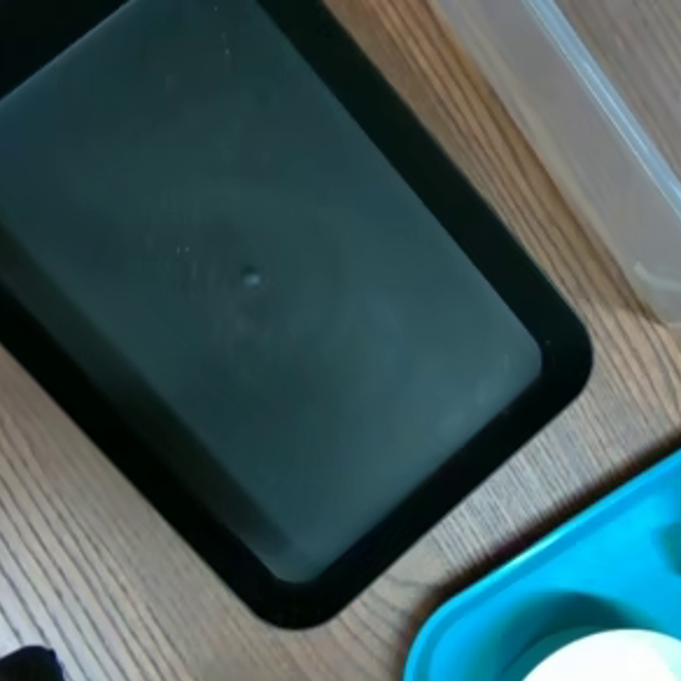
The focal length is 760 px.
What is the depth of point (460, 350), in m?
0.361
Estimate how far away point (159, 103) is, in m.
0.337
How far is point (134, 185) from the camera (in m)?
0.336
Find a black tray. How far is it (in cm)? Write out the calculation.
Location: (138, 341)
Edges: (56, 397), (390, 89)
Size in the image = sqrt((390 - 56)^2 + (397 - 89)^2) = 454 px
Real size ≈ 20.5 cm
Distance from the camera = focal length * real size / size in the image = 760 * 20.5 / 454 = 34.3 cm
